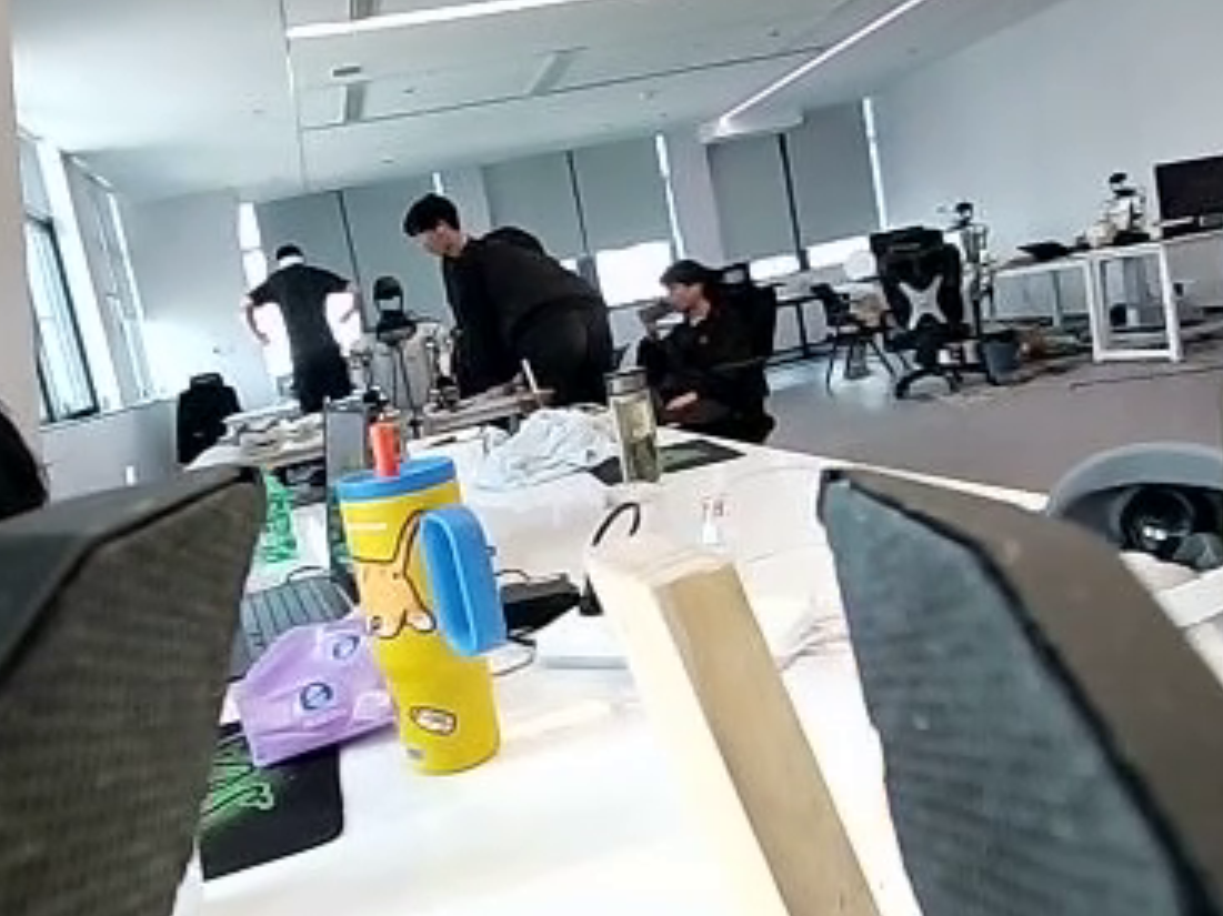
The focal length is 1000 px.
Query: Before I go further, how long is the yellow bottle?
Result: Roughly 209 millimeters
